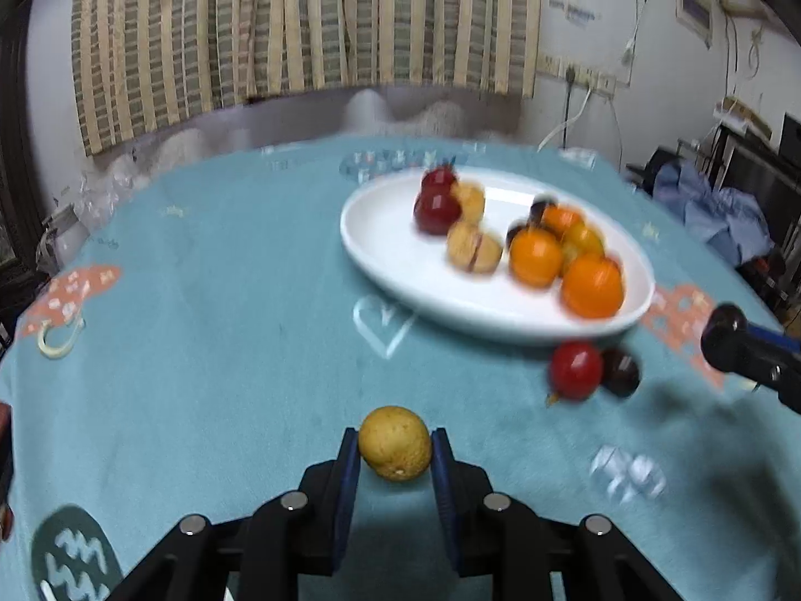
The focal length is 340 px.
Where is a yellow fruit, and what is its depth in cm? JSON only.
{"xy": [395, 451], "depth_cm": 10.7}
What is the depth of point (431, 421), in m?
0.162
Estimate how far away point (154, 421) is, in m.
0.152
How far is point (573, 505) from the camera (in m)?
0.129
